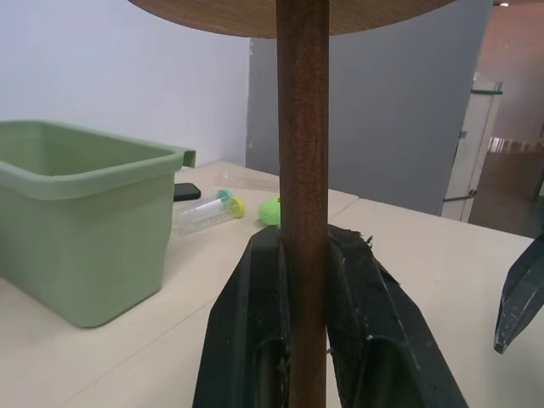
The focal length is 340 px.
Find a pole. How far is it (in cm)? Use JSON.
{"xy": [301, 19], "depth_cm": 7.4}
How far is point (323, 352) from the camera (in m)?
0.086
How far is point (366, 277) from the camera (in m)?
0.068
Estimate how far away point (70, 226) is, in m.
0.244
